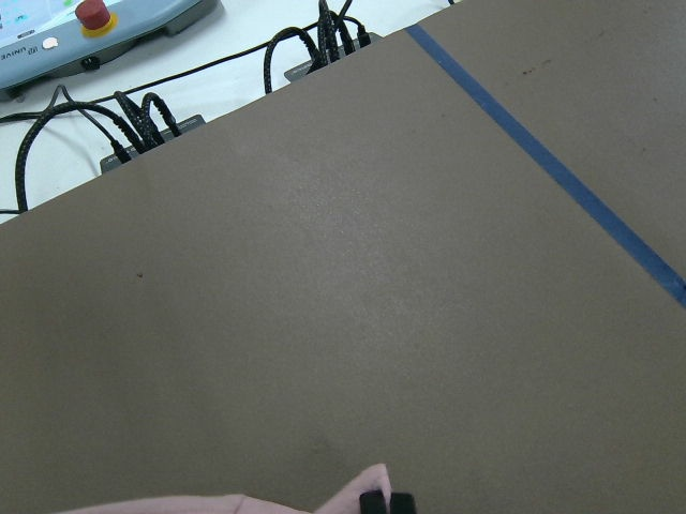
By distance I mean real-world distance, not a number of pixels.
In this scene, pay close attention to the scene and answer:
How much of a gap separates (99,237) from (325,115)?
147 mm

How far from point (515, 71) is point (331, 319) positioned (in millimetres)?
191

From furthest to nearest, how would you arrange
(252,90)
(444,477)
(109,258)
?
(252,90) → (109,258) → (444,477)

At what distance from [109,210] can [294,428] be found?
0.540 ft

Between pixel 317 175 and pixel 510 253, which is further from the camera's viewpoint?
pixel 317 175

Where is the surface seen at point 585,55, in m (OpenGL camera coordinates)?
(0.147, 0.122, -0.300)

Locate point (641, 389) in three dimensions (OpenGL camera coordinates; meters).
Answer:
(0.123, -0.055, -0.205)

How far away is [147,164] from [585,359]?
25.6cm

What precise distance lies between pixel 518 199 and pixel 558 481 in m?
0.133

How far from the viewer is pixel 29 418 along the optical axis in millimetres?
226

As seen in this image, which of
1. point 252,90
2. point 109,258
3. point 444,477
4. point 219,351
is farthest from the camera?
point 252,90

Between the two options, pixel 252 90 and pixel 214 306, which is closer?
pixel 214 306

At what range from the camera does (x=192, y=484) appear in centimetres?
20.5

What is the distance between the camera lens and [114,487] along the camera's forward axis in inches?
8.14

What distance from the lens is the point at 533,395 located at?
0.208 meters

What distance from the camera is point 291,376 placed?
22.3 centimetres

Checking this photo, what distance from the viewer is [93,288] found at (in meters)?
0.257

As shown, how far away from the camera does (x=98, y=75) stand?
492 millimetres

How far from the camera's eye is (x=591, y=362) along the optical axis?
0.212 m

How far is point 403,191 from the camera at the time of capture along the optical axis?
266 millimetres

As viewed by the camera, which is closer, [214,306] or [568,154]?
[214,306]

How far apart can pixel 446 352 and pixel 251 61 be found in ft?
1.196

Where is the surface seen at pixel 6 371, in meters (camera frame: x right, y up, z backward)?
(-0.163, -0.056, -0.239)
